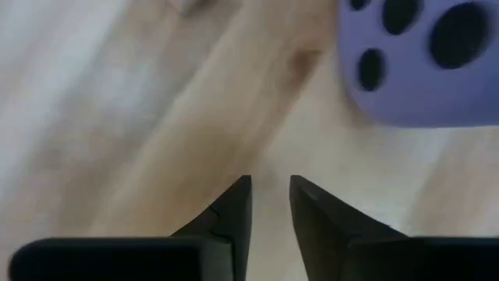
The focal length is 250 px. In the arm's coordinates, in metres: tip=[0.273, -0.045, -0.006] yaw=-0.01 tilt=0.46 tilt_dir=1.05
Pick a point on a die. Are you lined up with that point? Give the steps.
Die: at (426, 58)
Where the gripper would land: (271, 185)
Offset right in the image ≈ 0.041 m
Offset up in the image ≈ 0.045 m
Image right, in the arm's axes = (cos(yaw), sin(yaw)) = (cos(-0.01), sin(-0.01)) = (1.000, -0.010)
Image up, in the arm's axes = (-sin(yaw), cos(yaw)) = (0.010, 1.000)
Move = offset right × image right + offset up × image up = 0.041 × (1.000, -0.010) + 0.045 × (0.010, 1.000) = (0.041, 0.045) m
New position = tip + move = (0.273, -0.045) + (0.041, 0.045) = (0.314, 0.000) m
Length of the move = √(0.041² + 0.045²) = 0.061 m
Lined up (within 0.02 m)? 0.061 ≥ 0.02, so no
